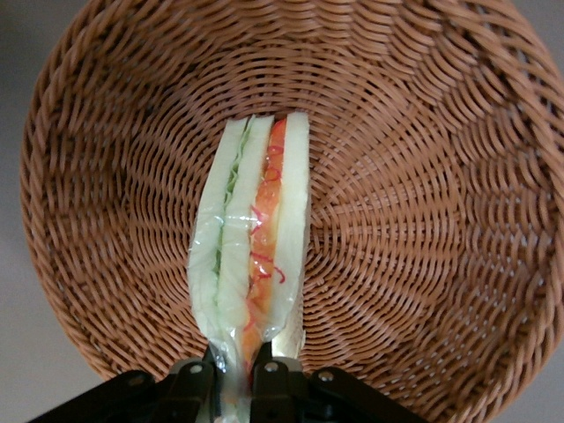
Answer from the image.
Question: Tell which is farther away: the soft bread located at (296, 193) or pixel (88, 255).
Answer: pixel (88, 255)

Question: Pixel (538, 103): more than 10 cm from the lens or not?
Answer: yes

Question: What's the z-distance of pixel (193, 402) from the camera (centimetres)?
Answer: 9.4

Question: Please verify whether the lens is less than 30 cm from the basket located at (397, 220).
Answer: yes

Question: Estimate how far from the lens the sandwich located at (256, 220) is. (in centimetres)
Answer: 14.6

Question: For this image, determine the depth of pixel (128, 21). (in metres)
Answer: 0.165

